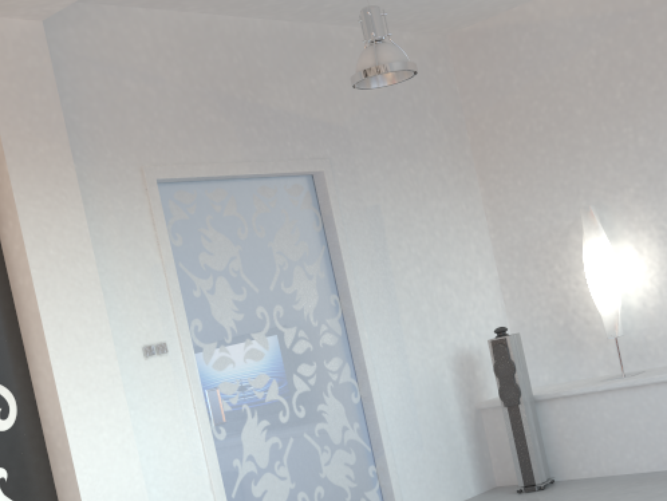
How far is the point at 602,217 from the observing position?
8696 millimetres

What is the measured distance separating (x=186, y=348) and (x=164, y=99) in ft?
4.92

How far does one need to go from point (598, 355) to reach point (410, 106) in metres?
2.34

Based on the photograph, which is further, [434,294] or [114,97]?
[434,294]

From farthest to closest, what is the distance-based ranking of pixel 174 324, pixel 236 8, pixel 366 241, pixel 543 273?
pixel 543 273, pixel 366 241, pixel 236 8, pixel 174 324

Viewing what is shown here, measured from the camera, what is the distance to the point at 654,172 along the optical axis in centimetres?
839

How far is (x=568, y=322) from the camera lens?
8.95 m

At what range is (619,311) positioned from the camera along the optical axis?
830 centimetres

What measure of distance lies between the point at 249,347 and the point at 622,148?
123 inches

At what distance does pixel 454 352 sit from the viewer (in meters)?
8.75

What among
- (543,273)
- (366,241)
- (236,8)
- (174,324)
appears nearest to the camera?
(174,324)

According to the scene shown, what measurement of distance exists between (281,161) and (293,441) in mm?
1813

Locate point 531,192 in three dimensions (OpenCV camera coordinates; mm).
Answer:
(1515, -445, 9091)

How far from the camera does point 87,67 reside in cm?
687

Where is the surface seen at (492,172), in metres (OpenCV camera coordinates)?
(1.24, -0.61, 9.31)

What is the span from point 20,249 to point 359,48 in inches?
135

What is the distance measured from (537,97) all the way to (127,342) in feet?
12.9

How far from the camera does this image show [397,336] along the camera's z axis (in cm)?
832

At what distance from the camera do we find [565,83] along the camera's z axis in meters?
8.81

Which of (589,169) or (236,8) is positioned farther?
(589,169)

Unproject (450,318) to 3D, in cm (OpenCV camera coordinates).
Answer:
(87, 50, 880)

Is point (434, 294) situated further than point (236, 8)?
Yes

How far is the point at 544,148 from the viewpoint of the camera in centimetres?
898
